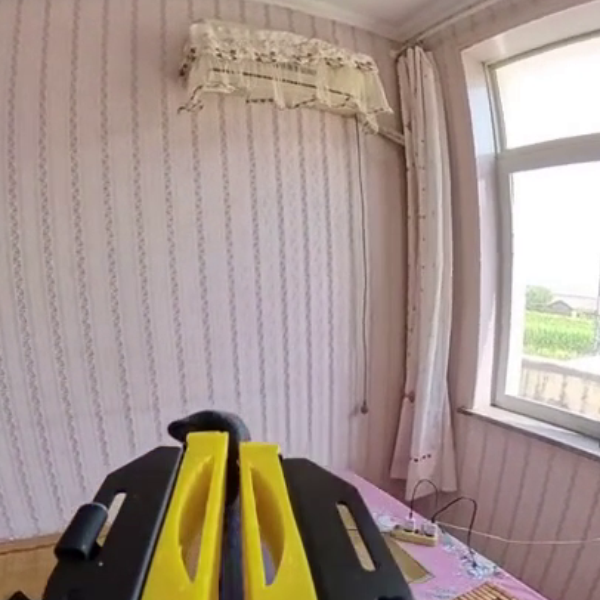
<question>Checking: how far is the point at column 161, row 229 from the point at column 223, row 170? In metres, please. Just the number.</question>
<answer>0.43</answer>
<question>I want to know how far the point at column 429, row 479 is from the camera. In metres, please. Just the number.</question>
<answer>2.18</answer>
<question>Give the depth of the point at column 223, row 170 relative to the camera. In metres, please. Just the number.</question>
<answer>2.03</answer>
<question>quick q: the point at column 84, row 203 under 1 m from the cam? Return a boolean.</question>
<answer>False</answer>
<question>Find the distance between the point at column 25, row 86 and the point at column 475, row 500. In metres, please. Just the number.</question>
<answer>3.14</answer>
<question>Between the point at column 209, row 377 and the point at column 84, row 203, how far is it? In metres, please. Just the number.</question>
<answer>1.02</answer>
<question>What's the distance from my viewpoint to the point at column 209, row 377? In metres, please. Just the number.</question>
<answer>1.98</answer>
